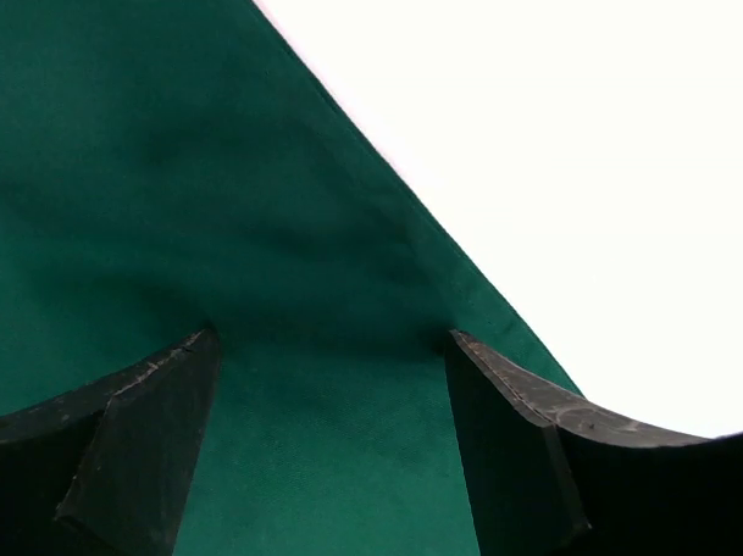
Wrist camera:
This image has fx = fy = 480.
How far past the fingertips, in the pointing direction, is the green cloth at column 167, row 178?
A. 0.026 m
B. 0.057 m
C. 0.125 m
A
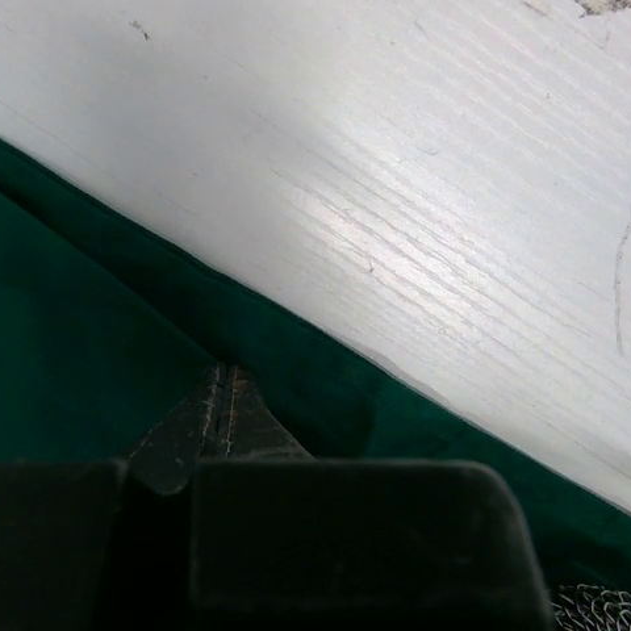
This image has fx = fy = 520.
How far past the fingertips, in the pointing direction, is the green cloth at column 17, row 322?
0.016 m
